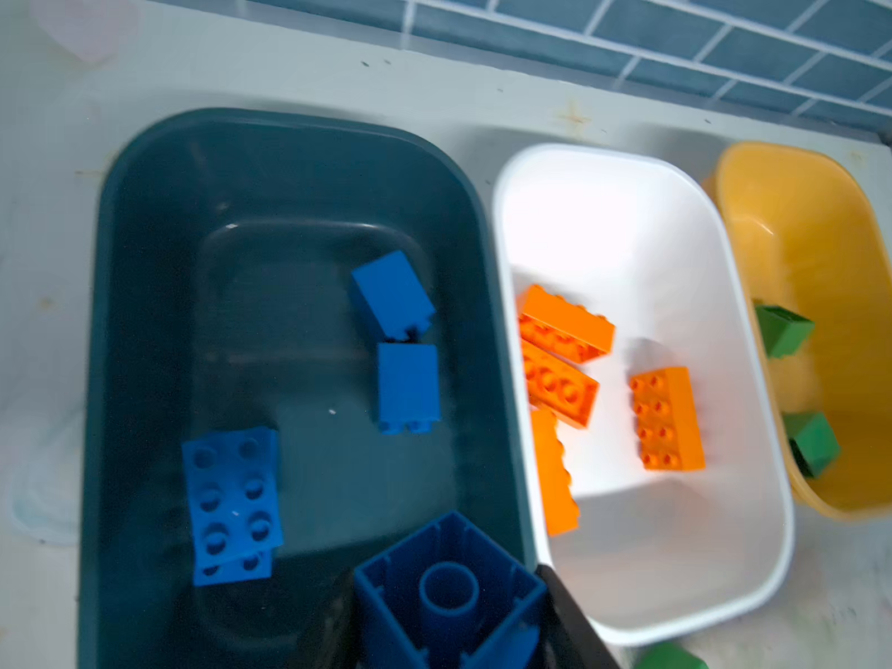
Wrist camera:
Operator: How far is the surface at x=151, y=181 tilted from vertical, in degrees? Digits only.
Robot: 9
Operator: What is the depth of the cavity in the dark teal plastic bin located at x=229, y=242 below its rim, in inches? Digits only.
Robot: 2.5
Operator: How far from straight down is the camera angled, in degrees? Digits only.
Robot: 23
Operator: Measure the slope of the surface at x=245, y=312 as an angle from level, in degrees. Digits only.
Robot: 1
